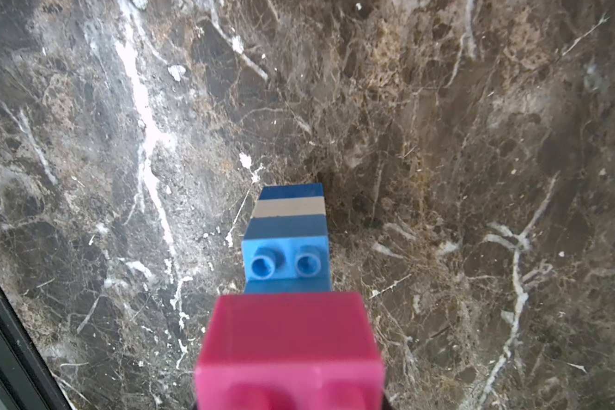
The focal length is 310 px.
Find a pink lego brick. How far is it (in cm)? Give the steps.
Position in the image: (290, 371)
Edges: (195, 384), (382, 384)
Apparent span = 382 − 195 = 187 px
Physical span ≈ 3.5 cm
Distance = focal length × physical span ÷ apparent span = 310 × 3.5 ÷ 187 = 5.8 cm
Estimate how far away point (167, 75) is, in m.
0.187
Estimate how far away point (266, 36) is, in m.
0.177
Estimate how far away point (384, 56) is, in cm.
17.7
